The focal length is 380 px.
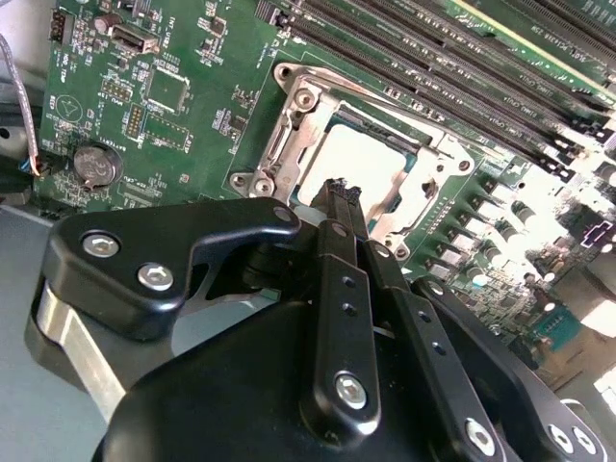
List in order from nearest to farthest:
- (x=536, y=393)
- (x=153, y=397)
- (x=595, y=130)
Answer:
(x=153, y=397)
(x=536, y=393)
(x=595, y=130)

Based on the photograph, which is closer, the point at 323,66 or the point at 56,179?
the point at 323,66

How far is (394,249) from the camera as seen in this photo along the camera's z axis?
0.653 feet

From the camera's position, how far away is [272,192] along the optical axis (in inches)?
7.33

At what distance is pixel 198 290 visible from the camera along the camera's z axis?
96mm

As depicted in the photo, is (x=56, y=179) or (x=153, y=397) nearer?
(x=153, y=397)

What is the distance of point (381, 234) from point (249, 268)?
9.6cm

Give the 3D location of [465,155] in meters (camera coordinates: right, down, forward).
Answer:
(0.074, -0.035, 0.178)

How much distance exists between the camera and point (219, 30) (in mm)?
157

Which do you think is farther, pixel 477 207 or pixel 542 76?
pixel 477 207

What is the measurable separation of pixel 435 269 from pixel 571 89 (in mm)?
102

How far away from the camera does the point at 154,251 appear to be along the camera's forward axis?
7.7 centimetres

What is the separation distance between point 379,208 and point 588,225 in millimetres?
104

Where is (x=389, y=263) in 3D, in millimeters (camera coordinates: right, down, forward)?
(26, 11, 122)

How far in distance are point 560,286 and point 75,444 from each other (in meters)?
0.239

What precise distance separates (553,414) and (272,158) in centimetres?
13.9

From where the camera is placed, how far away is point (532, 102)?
164 mm

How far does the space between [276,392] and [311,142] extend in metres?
0.126

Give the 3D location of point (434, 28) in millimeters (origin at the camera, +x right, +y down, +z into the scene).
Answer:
(51, -80, 151)

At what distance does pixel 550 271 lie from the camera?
20.0 cm

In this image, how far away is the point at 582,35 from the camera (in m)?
0.147

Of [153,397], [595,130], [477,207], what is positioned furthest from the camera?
[477,207]

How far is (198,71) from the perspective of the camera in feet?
0.545
